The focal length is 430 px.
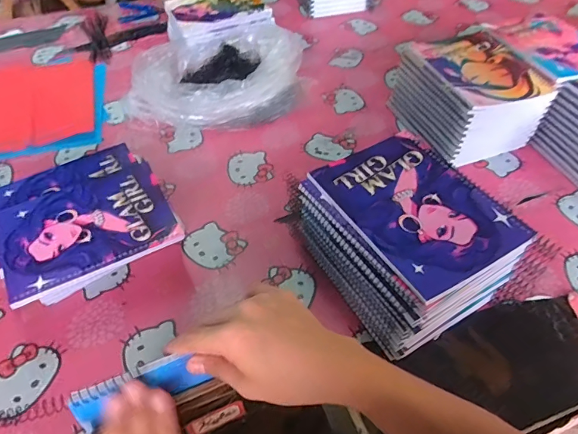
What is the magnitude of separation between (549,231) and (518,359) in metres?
0.239

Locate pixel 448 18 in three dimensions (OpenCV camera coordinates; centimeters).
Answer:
(40.7, -50.5, 109.2)

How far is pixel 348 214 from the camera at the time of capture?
0.452 meters

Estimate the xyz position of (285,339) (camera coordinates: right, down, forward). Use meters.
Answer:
(-0.003, 0.088, 0.310)

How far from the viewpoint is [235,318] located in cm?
32.4

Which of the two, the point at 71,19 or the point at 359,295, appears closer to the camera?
the point at 359,295

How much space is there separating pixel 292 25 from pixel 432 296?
929 mm

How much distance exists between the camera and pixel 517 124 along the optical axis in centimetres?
72.5

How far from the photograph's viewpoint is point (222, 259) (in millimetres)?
595

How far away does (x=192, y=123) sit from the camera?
0.778m

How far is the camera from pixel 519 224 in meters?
0.440

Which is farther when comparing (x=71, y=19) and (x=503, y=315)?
(x=71, y=19)

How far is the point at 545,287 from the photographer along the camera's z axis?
563 millimetres

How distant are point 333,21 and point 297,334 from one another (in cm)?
98.6

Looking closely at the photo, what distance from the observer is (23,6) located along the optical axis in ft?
6.831

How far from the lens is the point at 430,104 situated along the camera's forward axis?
70.7cm

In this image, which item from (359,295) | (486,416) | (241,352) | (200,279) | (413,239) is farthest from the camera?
(200,279)

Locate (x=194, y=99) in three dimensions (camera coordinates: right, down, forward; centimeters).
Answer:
(-16.1, -20.1, 73.4)

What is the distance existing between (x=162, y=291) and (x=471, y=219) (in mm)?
385

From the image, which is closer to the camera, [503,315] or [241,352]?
[241,352]

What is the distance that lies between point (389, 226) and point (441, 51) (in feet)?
1.431

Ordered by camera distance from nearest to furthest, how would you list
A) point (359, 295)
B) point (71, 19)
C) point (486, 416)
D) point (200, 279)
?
point (486, 416) → point (359, 295) → point (200, 279) → point (71, 19)

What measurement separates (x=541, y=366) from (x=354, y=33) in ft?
2.728
